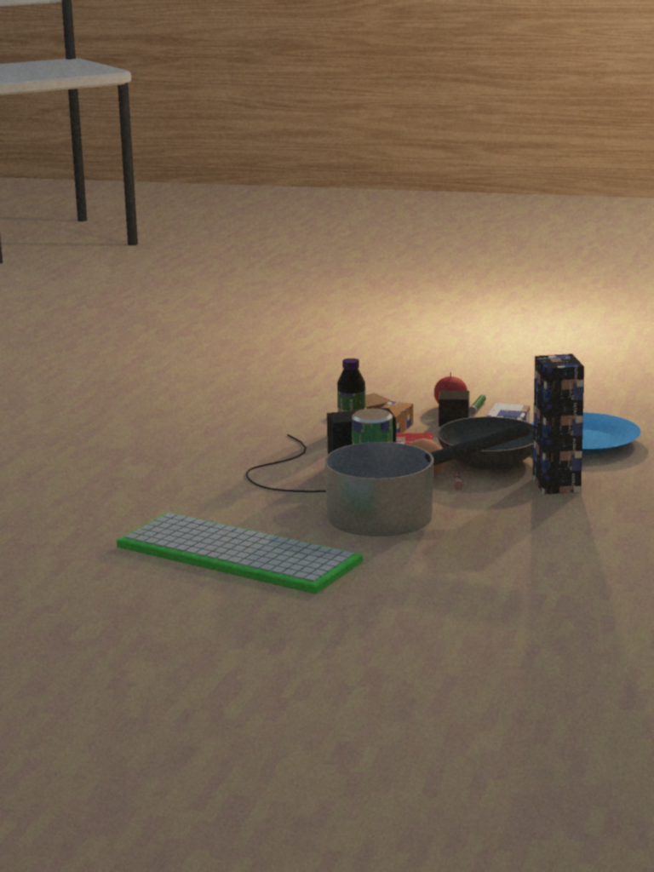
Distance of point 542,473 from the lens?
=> Approximately 2.73 meters
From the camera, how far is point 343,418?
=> Approximately 2.81 meters
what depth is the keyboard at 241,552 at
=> Approximately 2.49 meters
